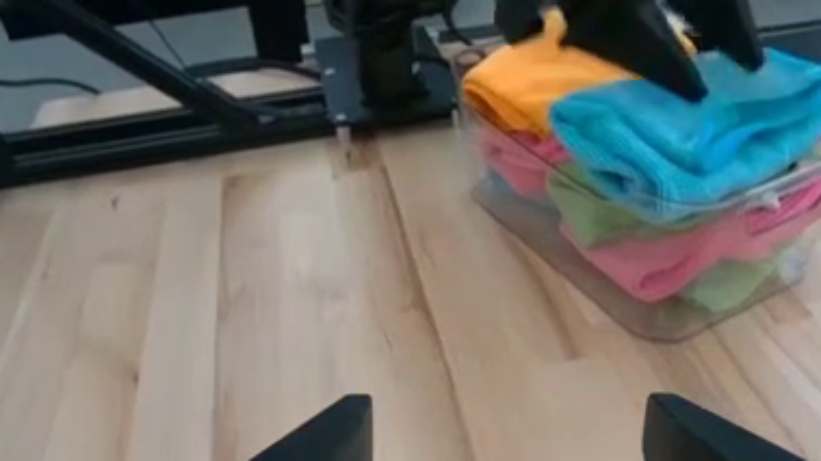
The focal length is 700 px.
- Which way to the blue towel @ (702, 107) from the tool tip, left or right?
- Right.
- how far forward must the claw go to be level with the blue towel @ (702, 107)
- 32.9 centimeters.
